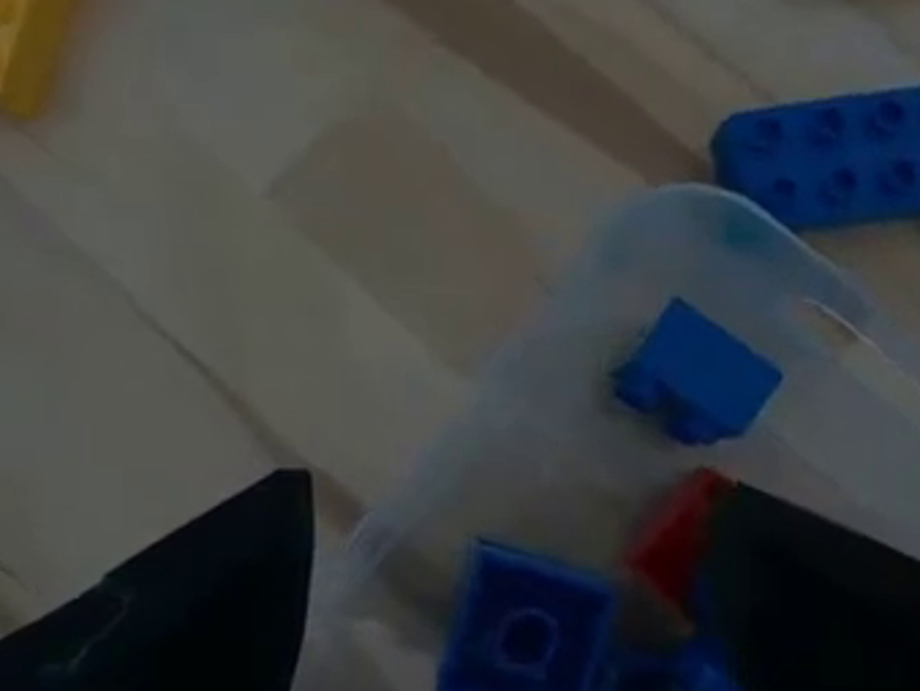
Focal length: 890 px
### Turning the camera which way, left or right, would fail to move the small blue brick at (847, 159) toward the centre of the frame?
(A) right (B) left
(B)

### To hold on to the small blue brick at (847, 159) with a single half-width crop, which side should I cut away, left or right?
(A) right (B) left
(B)

